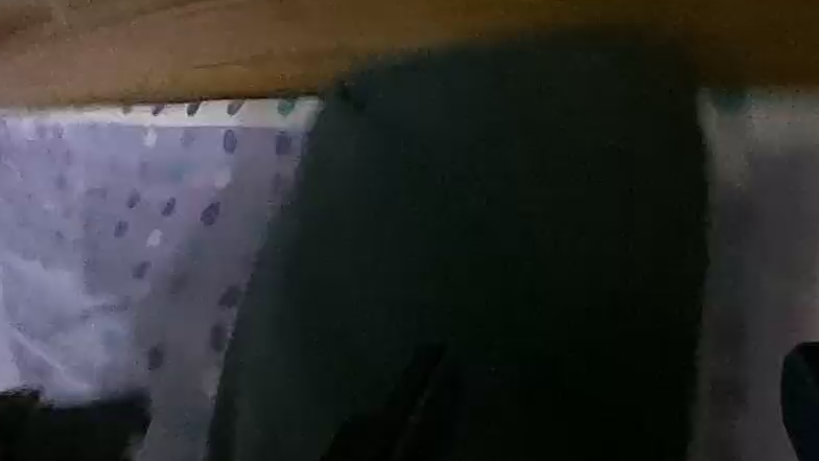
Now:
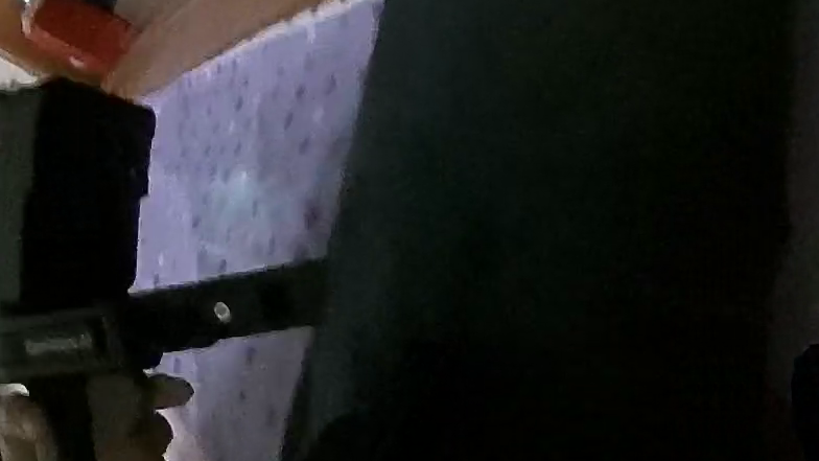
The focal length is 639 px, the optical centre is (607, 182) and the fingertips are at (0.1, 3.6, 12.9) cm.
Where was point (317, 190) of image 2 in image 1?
[159, 328]
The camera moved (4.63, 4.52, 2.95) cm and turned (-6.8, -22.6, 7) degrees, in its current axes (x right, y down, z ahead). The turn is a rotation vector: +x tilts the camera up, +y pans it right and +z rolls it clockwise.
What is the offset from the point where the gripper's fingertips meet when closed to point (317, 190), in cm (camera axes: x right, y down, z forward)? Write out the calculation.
Match in image 1: (159, 328)
Lens distortion: too large to triangulate
Depth ≈ 27.5 cm
Right of the camera ≈ -13.5 cm
Down from the camera ≈ 0.4 cm
From the fingertips = (right, down, depth) - fingertips = (-13.5, 0.4, 27.5) - (0.1, 3.6, 12.9) = (-13.6, -3.2, 14.6) cm
Is that point where the fingertips would close? no
